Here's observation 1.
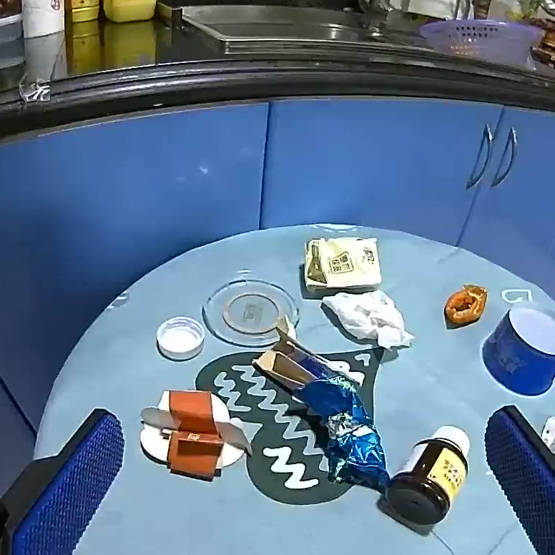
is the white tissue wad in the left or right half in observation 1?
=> Right
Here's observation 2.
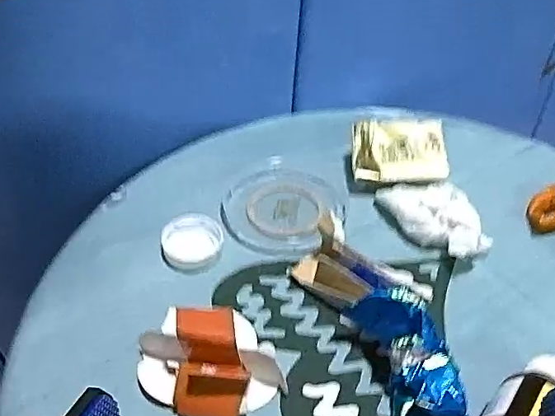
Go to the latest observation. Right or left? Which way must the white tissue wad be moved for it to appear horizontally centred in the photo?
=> Left
